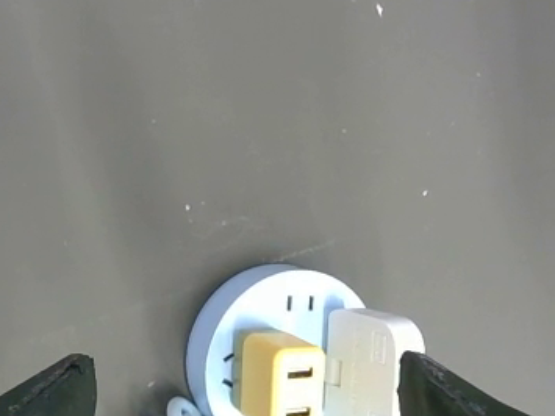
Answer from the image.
Prompt: Which edge of the white plug @ (366, 340), right or left as the camera sees it, should a person grab to hold it at the end farthest from the gripper?
(A) right (B) left
Response: A

Prompt: If the yellow plug @ (280, 382) were moved to the other side of the white plug @ (366, 340), which way would it travel in the picture, right or left?
(A) right (B) left
Response: A

